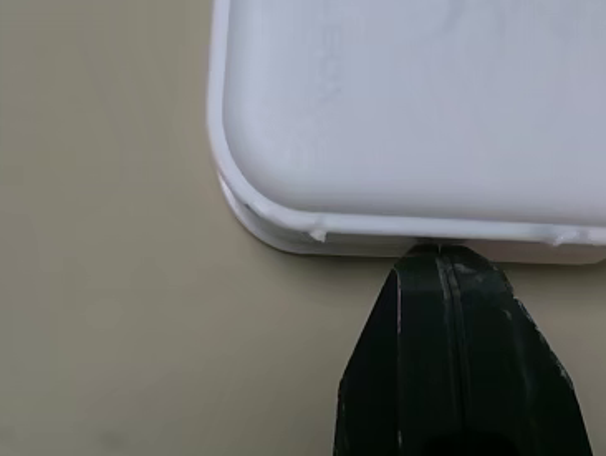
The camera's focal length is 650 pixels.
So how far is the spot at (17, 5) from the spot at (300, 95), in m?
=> 0.060 m.
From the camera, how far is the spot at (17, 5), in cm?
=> 12.5 cm.
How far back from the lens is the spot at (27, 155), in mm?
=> 116 mm.
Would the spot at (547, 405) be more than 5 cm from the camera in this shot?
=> Yes.
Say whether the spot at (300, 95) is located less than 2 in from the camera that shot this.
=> No.
